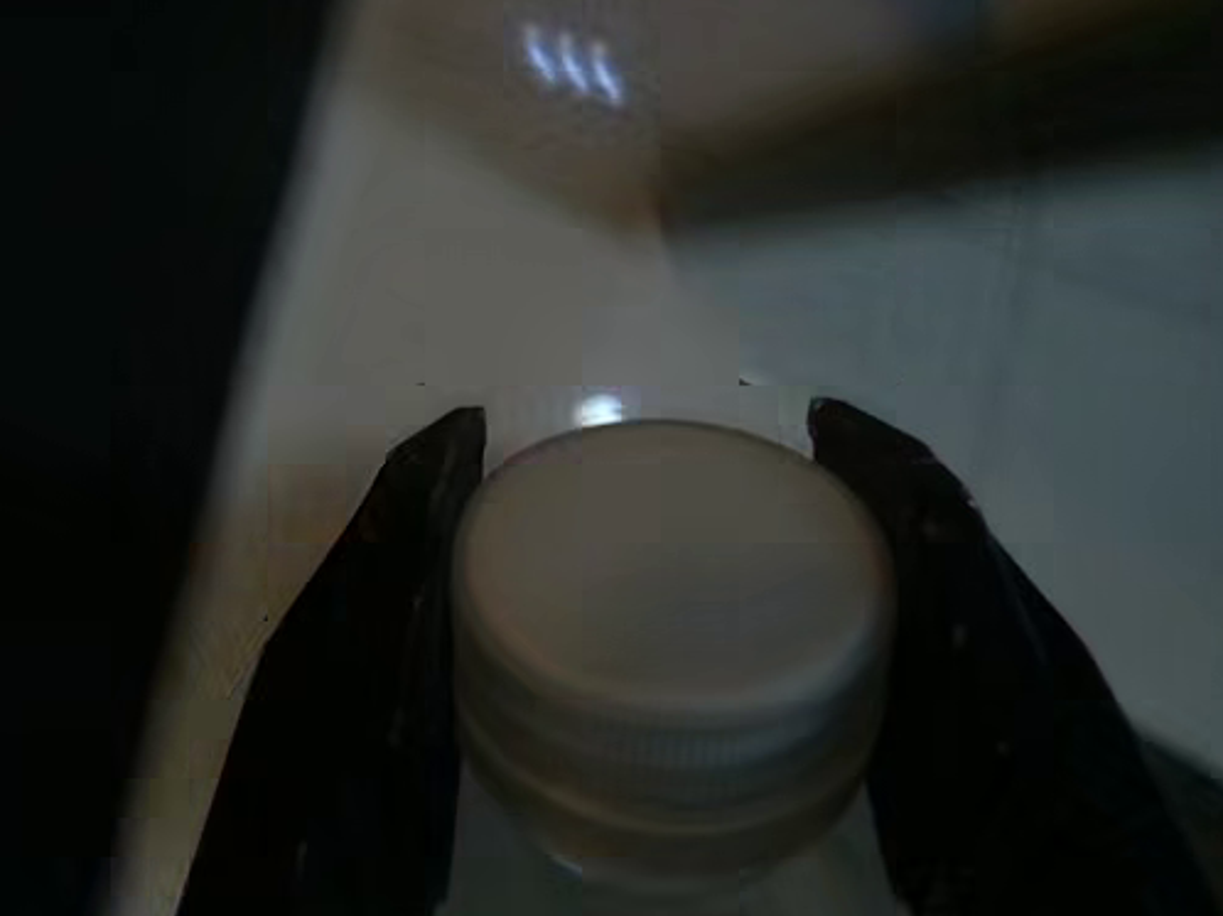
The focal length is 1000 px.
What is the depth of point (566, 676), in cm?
6.8
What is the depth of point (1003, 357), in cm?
79.6
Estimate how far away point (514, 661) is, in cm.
6.9
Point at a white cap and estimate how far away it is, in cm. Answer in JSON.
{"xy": [671, 590], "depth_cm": 7.4}
